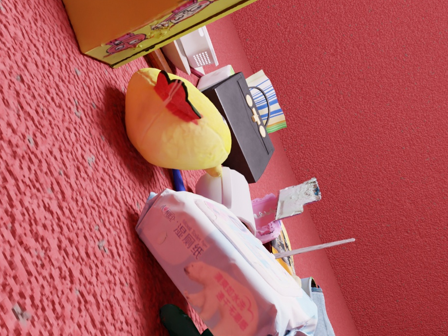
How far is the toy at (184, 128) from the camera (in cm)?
50.9
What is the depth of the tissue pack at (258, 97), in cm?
94.4
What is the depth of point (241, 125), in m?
0.800
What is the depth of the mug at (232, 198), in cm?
58.1
